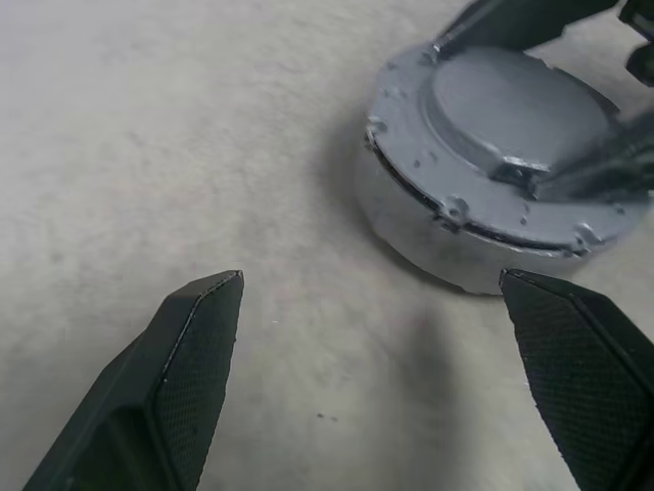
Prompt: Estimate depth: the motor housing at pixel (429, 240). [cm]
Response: 10.0 centimeters.

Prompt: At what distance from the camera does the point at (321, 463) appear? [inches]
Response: 3.3 inches.

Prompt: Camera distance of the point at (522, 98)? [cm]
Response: 11.4 centimeters.

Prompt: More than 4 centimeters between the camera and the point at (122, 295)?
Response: Yep.

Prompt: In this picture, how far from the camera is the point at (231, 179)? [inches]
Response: 5.0 inches.

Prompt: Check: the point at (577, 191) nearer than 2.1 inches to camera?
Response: Nope.

